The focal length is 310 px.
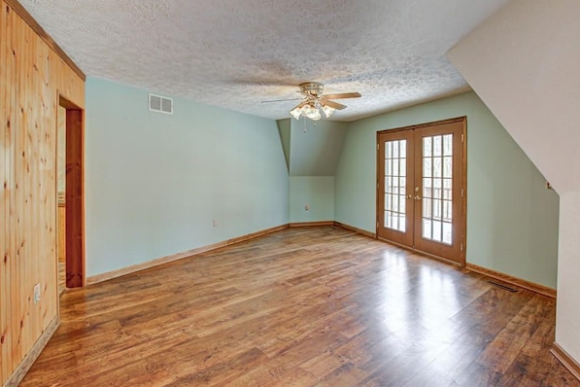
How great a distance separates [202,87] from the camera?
3.88m

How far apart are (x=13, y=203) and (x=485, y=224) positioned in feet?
15.4

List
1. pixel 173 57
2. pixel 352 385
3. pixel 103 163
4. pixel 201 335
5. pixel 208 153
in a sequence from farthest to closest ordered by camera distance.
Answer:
pixel 208 153, pixel 103 163, pixel 173 57, pixel 201 335, pixel 352 385

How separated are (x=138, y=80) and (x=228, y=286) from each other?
103 inches

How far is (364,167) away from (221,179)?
2917 mm

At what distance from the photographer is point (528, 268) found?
3.44 m

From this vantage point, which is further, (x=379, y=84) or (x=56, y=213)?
(x=379, y=84)

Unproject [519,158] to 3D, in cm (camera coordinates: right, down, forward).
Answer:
(262, -39, 350)

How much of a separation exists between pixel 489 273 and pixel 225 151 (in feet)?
13.9

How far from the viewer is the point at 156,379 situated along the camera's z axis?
6.24 ft

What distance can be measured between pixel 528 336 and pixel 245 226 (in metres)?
4.39

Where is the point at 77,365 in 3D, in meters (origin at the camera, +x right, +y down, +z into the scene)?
(-1.43, 1.15, 2.04)

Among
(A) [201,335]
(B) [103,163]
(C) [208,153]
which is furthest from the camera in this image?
(C) [208,153]

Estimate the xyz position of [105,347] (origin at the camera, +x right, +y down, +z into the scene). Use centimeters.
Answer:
(-136, 114, 225)

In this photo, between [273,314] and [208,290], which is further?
[208,290]

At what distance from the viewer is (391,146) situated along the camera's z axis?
556cm

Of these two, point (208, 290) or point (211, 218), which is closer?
point (208, 290)

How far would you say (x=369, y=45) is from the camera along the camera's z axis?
261cm

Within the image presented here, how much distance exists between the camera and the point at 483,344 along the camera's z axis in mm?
2303

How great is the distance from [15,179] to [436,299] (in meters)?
3.66

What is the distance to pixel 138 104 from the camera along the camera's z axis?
3958 millimetres

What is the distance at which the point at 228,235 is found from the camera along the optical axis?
17.8 feet

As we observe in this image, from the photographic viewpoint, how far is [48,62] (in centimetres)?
246
